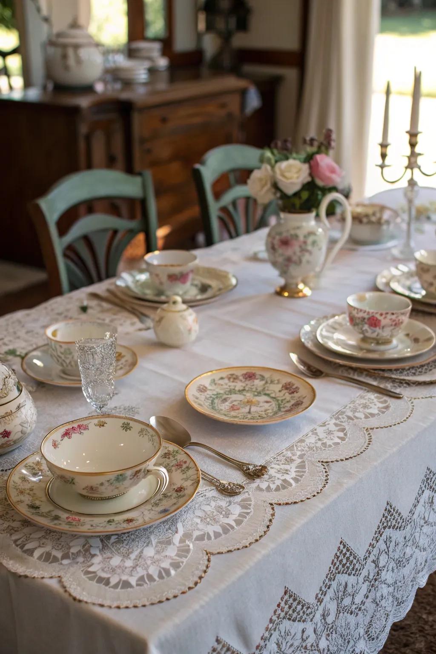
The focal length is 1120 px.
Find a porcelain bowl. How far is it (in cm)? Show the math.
Location: (102, 453)
Opposite edges: (44, 458), (159, 449)
Size in pixels = √((159 − 44)² + (458 − 449)²) = 115 px
Physical size ≈ 10.3 cm
Depth = focal length × physical size / size in pixels = 1120 × 10.3 / 115 = 100.3 cm
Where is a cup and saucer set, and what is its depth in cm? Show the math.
Location: (102, 477)
Opposite edges: (7, 486), (199, 470)
Size in pixels = √((199 − 7)² + (486 − 470)²) = 193 px
Physical size ≈ 17.0 cm
Depth = focal length × physical size / size in pixels = 1120 × 17.0 / 193 = 98.7 cm
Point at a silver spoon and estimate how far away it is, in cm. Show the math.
Location: (186, 441)
Opposite edges: (150, 419), (265, 474)
Size in pixels = √((265 − 150)² + (474 − 419)²) = 127 px
Physical size ≈ 12.4 cm
Depth = focal length × physical size / size in pixels = 1120 × 12.4 / 127 = 109.4 cm
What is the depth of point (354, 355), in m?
1.27
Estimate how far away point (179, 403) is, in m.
1.18
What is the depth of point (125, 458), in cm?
100.9
